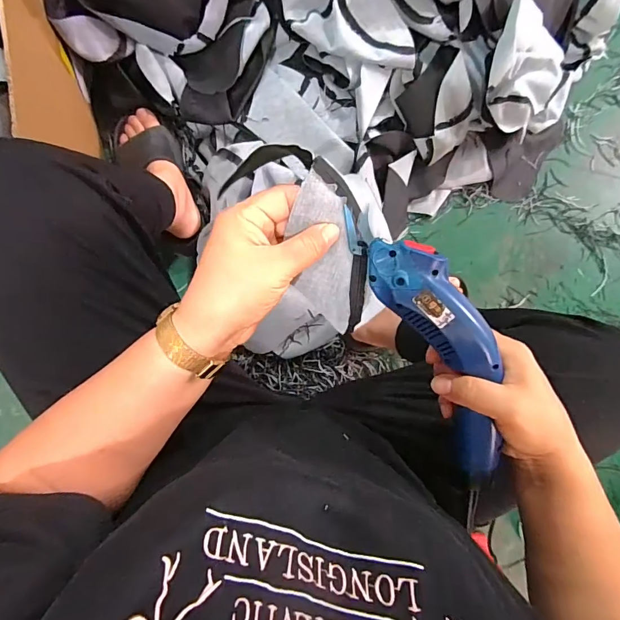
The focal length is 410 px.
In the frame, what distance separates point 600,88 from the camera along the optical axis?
839mm

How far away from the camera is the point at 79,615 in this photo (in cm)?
17.1

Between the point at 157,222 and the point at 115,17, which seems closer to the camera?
the point at 157,222

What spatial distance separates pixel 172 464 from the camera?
339 millimetres

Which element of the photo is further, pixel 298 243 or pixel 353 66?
pixel 353 66

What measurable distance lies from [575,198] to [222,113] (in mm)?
714

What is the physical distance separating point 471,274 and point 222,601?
751 mm

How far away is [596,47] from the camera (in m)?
0.791

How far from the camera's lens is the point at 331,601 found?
8.57 inches

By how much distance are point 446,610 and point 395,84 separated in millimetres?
738

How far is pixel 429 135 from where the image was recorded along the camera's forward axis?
0.730 m

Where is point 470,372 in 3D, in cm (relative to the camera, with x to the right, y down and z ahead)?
(11.8, 4.6, 30.0)

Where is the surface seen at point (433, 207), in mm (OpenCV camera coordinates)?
(240, -200, 792)

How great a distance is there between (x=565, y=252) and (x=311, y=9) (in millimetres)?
660

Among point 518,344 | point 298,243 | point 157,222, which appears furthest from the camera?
point 157,222

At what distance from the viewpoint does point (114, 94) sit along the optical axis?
685 millimetres

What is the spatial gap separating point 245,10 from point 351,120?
245 mm

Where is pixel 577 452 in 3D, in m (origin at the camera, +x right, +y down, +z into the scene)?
(0.199, 0.106, 0.303)

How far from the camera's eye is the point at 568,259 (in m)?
0.838

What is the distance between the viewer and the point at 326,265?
0.301 m

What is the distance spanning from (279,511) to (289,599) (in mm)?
42

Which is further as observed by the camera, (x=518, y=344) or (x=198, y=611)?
(x=518, y=344)

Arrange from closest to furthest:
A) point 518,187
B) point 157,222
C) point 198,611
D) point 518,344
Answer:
point 198,611, point 518,344, point 157,222, point 518,187
